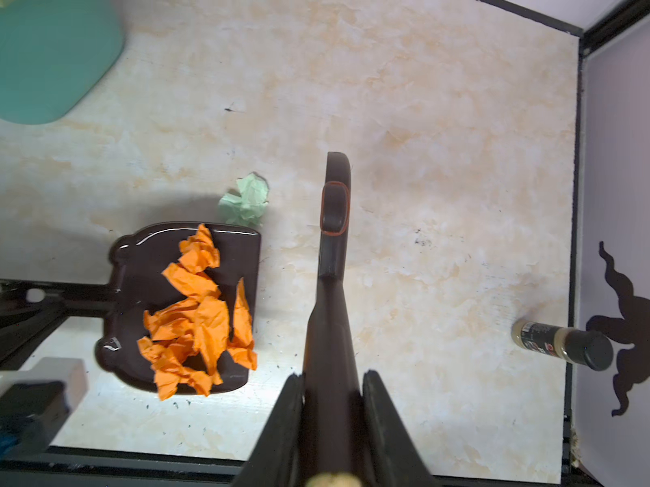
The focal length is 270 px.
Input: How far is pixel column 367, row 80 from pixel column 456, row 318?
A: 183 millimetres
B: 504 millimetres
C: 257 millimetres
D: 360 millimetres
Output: D
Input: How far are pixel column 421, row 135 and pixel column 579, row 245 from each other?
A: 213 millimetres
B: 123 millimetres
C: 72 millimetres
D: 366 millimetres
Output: D
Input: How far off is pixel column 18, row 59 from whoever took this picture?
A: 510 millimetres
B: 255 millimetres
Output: B
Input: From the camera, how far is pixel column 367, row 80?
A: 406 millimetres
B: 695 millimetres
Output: A
